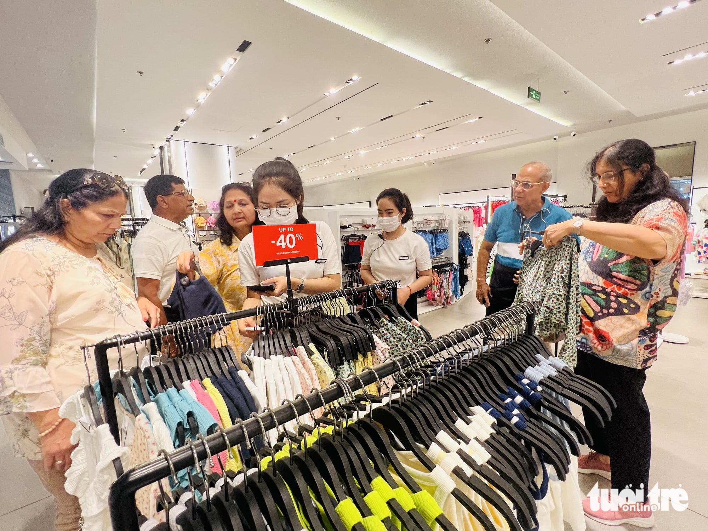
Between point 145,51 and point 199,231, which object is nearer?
point 145,51

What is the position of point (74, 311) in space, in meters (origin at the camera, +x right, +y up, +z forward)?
(-1.04, -0.17, 1.21)

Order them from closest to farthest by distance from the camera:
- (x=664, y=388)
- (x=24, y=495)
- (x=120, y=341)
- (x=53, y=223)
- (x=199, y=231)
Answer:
(x=120, y=341) < (x=53, y=223) < (x=24, y=495) < (x=664, y=388) < (x=199, y=231)

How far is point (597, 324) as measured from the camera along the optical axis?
61.9 inches

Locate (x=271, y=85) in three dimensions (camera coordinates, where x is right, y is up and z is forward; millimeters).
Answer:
(-1249, 2738, 4922)

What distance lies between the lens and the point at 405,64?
14.5 ft

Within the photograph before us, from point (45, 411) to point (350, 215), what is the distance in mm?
3901

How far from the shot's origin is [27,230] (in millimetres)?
1269

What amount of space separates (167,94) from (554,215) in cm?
556

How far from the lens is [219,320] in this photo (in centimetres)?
129

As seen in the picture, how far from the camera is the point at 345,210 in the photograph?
4.55 m

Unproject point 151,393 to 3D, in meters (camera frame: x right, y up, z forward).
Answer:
(-0.65, -0.41, 1.05)

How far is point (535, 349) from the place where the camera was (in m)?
1.21

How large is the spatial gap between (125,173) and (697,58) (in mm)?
14979

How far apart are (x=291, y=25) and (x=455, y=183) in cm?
939

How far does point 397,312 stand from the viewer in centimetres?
163

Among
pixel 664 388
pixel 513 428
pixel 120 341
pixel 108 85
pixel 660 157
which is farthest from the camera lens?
pixel 660 157

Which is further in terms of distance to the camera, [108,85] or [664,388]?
[108,85]

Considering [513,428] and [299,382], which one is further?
[299,382]

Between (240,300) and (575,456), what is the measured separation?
76.0 inches

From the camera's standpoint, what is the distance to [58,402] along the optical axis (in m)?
1.15

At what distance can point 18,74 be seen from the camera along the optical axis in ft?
14.1

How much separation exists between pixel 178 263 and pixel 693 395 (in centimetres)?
404
